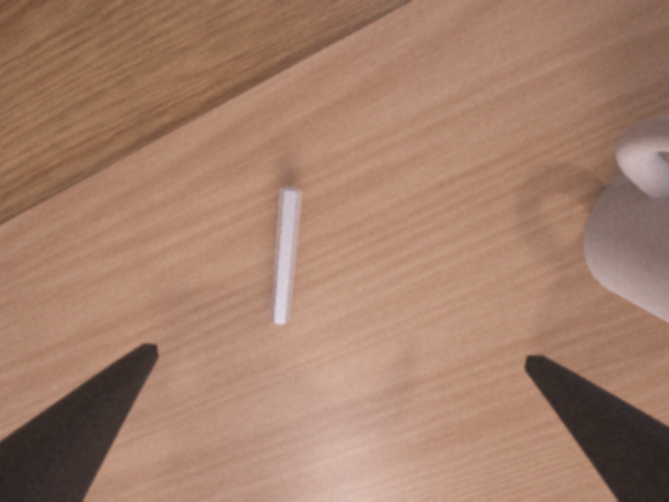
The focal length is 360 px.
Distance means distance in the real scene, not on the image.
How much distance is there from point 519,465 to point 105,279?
238 mm

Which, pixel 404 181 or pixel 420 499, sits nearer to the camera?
pixel 404 181

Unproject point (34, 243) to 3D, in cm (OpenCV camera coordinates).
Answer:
(-13.2, -0.3, 14.4)

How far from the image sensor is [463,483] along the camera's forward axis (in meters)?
0.21

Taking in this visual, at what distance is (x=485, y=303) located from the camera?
0.17m

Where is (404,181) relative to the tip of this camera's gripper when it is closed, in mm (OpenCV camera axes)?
(27, -58, 47)

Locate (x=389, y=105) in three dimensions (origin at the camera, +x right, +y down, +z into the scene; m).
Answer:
(0.020, -0.056, 0.140)

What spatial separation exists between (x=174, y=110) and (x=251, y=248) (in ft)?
0.21

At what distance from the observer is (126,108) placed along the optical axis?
0.432 feet

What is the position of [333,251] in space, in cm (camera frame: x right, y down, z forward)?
(-0.1, 0.0, 15.8)

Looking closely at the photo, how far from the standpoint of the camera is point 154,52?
0.13 meters

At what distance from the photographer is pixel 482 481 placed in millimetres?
215

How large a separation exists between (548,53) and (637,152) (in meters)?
0.05

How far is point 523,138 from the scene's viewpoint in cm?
14.9

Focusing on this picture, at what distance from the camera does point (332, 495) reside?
0.691 ft

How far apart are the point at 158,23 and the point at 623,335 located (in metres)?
0.24

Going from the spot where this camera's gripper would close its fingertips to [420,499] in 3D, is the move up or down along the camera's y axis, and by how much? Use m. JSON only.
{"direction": "down", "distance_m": 0.115}

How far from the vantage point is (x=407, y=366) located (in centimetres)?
18.3

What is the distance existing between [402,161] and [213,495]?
212mm

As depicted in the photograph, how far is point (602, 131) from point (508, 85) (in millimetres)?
43

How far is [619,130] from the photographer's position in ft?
0.50
